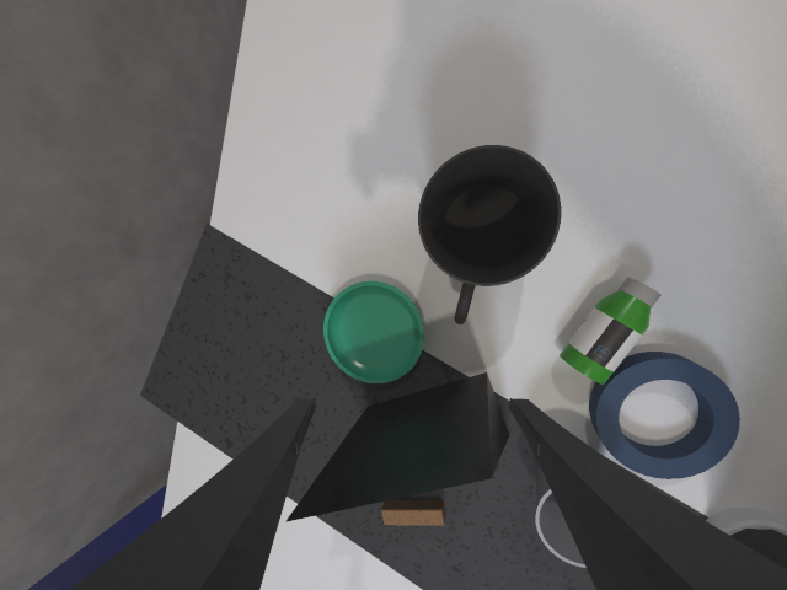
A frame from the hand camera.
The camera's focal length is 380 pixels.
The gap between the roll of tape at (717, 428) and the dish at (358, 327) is 173 millimeters.
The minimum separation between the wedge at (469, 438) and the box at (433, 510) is 45 millimeters.
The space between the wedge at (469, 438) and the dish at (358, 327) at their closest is 24 millimeters.
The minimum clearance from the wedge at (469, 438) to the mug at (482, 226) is 69 millimeters.
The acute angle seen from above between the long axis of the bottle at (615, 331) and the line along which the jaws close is 60°.
